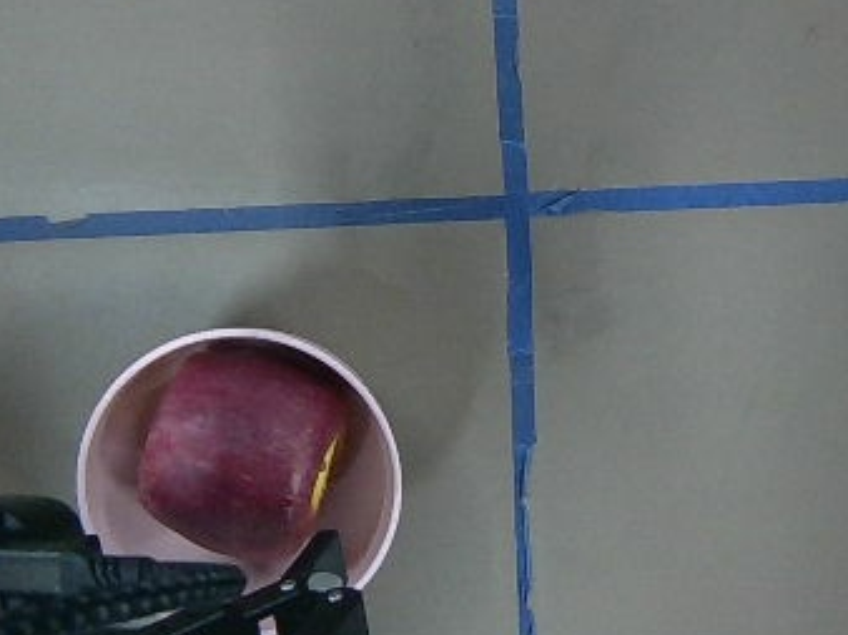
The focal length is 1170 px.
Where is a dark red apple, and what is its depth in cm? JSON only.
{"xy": [249, 425], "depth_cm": 41.6}
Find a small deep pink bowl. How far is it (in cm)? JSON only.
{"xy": [362, 505], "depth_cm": 44.3}
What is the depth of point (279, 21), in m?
0.458
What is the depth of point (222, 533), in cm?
41.7
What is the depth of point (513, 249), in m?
0.475
